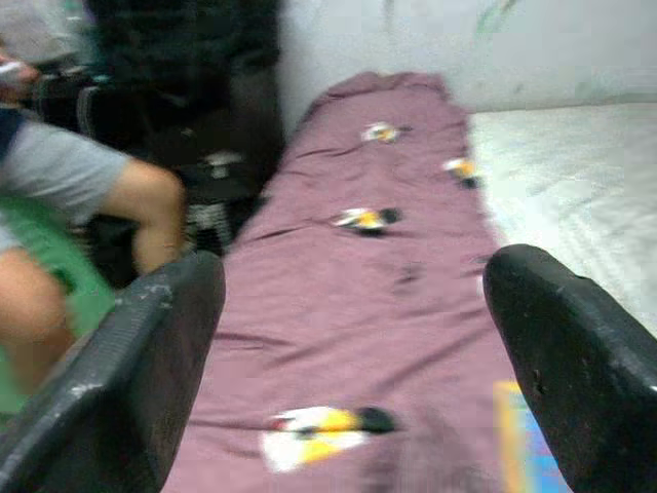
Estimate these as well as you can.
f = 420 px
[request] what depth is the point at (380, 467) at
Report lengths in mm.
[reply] 359 mm.
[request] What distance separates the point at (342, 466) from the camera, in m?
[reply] 0.379 m.
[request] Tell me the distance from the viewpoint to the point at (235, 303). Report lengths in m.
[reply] 0.641 m.
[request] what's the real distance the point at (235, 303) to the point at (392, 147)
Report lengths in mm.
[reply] 605 mm.
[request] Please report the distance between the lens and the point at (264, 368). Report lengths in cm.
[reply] 51.2 cm.
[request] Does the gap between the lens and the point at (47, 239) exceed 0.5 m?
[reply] Yes.
